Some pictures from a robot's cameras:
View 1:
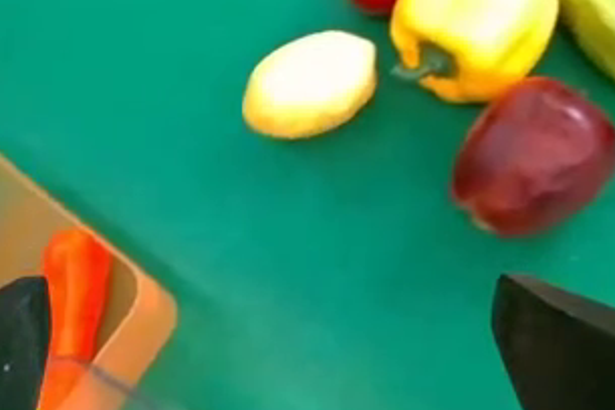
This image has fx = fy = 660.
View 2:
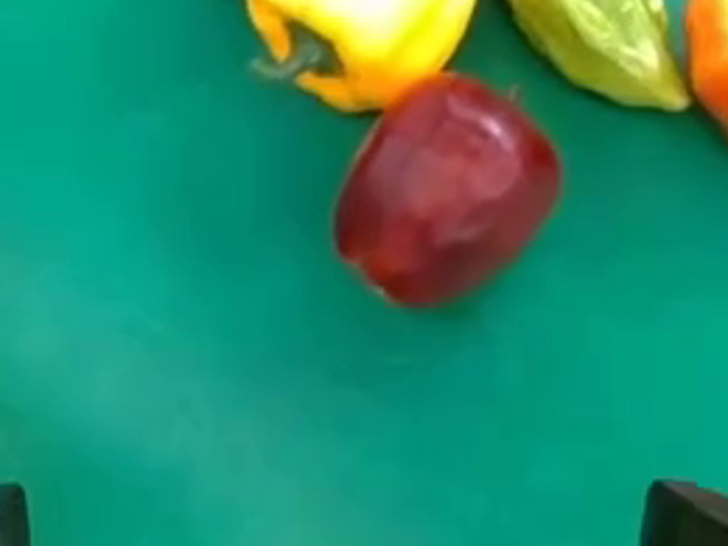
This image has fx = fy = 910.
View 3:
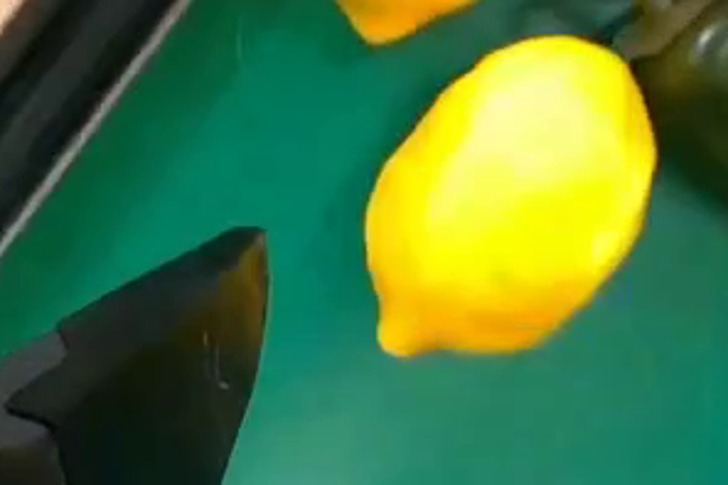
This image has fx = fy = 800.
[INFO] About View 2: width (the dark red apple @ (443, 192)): 2.9 in.
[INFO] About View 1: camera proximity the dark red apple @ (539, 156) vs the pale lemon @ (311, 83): The dark red apple.
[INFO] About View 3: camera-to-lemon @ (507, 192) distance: 5.5 in.
